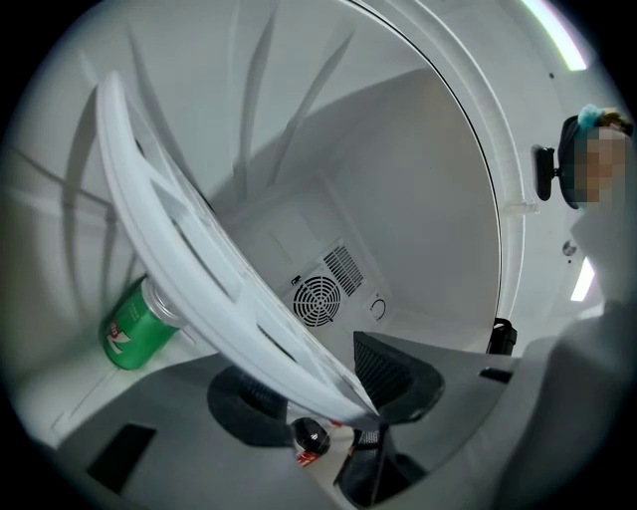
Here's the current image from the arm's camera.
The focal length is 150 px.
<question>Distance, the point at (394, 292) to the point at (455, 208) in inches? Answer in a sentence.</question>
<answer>The point at (394, 292) and the point at (455, 208) are 8.3 in apart.</answer>
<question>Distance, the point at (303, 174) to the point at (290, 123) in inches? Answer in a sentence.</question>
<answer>The point at (303, 174) and the point at (290, 123) are 5.2 in apart.</answer>
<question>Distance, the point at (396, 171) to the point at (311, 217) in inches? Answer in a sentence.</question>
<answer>The point at (396, 171) and the point at (311, 217) are 5.3 in apart.</answer>
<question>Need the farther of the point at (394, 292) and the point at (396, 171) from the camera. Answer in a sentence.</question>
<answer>In this photo, of the point at (394, 292) and the point at (396, 171), the more distant one is the point at (394, 292).</answer>
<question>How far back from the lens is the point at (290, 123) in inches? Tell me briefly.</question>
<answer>The point at (290, 123) is at a depth of 3.1 in.</answer>
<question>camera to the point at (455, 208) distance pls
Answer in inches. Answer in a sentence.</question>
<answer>From the lens, the point at (455, 208) is about 4.8 in away.</answer>
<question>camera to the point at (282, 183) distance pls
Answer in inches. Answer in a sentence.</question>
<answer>The z-distance from the camera to the point at (282, 183) is 7.3 in.</answer>
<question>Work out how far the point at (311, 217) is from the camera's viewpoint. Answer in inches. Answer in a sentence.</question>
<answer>Looking through the camera, the point at (311, 217) is about 9.0 in away.</answer>
